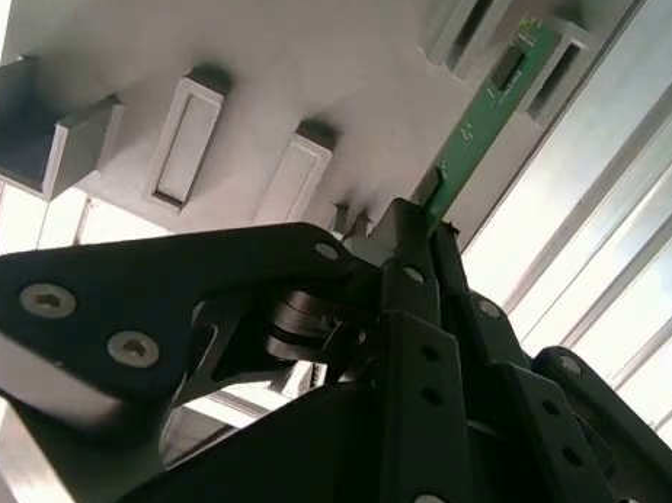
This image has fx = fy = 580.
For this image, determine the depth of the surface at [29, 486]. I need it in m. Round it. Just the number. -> 0.07
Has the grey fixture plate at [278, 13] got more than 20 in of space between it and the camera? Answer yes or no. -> No
